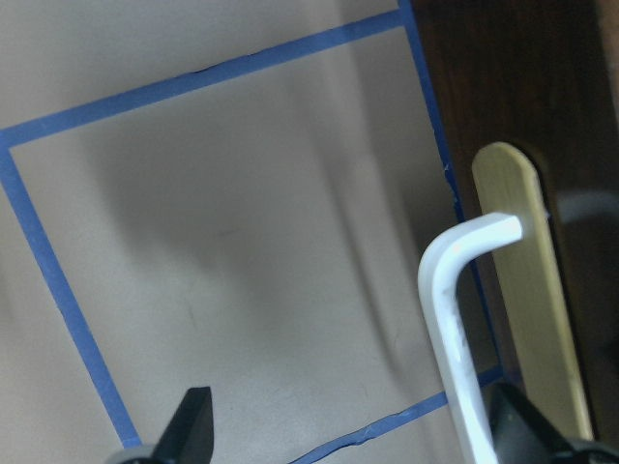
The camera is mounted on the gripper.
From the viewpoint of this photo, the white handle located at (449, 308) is 6.6 in away.
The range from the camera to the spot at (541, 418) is 4.7 in.
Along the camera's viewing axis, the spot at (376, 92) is 10.6 in out.
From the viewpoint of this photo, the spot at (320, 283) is 10.9 in away.
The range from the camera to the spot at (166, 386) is 10.4 in.
